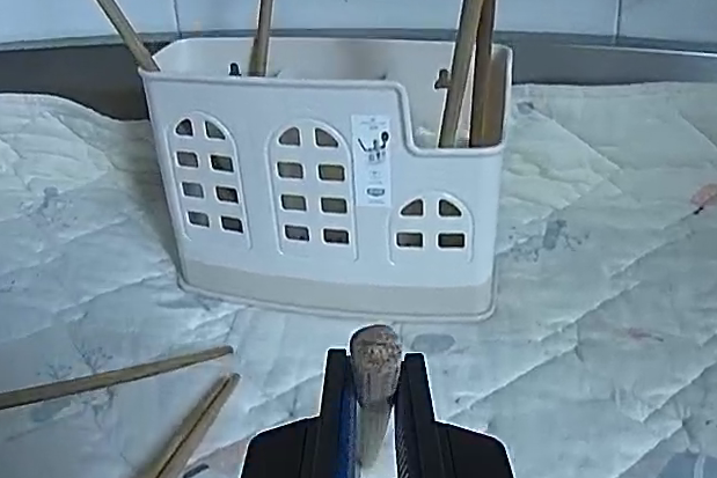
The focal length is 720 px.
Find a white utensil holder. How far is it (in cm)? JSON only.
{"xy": [312, 188], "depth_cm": 36.9}
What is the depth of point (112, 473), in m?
0.303
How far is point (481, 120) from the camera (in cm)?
33.7
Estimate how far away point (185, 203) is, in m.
0.400
